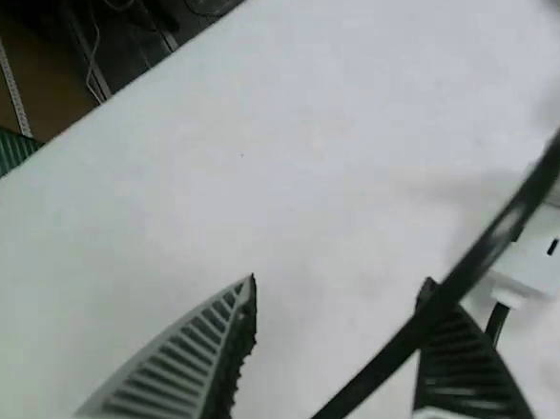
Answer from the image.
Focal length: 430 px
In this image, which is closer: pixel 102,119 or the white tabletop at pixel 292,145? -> white tabletop at pixel 292,145
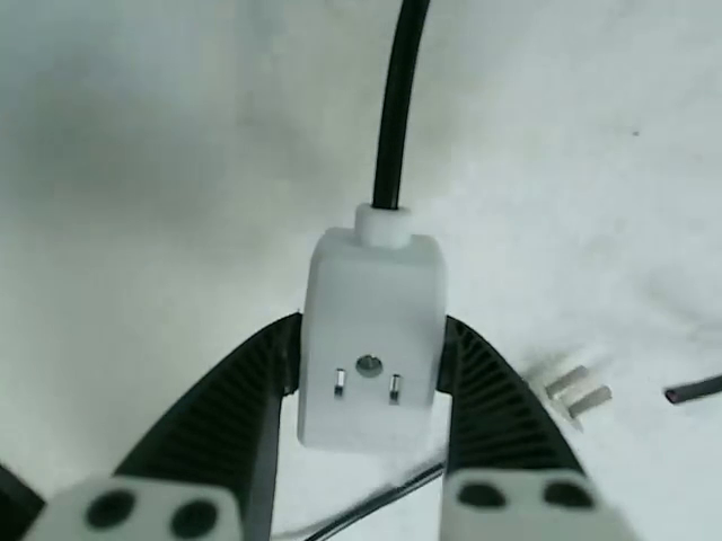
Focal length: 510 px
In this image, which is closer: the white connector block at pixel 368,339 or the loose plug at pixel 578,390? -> white connector block
